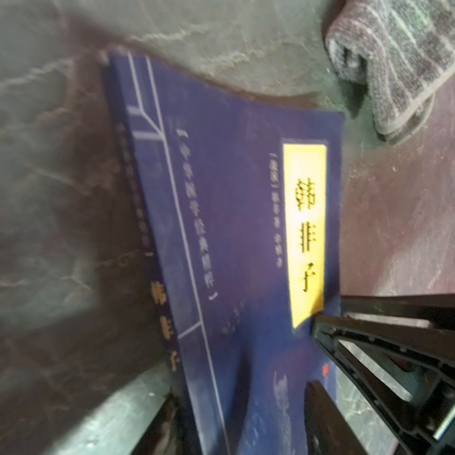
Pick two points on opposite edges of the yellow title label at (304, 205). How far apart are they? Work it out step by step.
True size ≈ 9.1 cm
Edges: (304, 144), (304, 319)
Size in the image = 319 − 144 = 175 px
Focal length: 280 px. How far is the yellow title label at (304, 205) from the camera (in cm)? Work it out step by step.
Distance from the camera = focal length × true size ÷ size in the image = 280 × 9.1 ÷ 175 = 14.6 cm
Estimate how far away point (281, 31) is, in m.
0.14
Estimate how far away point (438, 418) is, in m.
0.13
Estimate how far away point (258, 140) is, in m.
0.13
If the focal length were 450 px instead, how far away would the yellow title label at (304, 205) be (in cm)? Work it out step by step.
Distance from the camera = focal length × true size ÷ size in the image = 450 × 9.1 ÷ 175 = 23.4 cm
